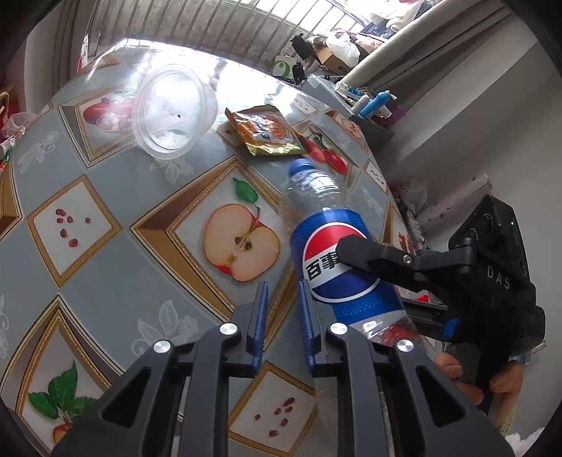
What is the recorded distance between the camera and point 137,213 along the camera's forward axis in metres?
0.134

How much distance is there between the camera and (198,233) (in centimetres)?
15.5

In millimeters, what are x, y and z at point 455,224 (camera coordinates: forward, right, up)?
(1288, 1364, 103)

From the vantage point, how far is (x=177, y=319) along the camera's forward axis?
120mm

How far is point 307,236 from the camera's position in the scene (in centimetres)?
14.3

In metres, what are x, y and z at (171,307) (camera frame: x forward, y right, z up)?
(0.121, -0.070, -0.045)

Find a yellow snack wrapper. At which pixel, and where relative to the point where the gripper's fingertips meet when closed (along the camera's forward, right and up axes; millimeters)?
[263, 132], offset (110, -20, 162)

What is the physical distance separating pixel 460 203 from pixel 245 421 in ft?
5.545

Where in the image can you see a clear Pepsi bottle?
(316, 242)

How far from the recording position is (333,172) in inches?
11.70

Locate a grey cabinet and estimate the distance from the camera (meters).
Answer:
(328, 88), 0.833 meters

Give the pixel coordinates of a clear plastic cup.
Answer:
[172,109]

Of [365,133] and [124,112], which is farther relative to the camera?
[365,133]

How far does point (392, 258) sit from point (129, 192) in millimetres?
189

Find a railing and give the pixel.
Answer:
[210,31]

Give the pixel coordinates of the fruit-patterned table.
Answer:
[87, 274]

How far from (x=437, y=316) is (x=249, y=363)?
0.181m

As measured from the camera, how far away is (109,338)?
88mm

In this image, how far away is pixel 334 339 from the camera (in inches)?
2.90

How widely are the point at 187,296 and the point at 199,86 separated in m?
0.154

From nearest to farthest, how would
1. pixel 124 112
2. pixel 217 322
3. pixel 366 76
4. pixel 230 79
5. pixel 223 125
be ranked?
pixel 217 322 < pixel 124 112 < pixel 223 125 < pixel 230 79 < pixel 366 76

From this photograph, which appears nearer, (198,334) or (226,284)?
(198,334)

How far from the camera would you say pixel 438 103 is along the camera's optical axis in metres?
0.877
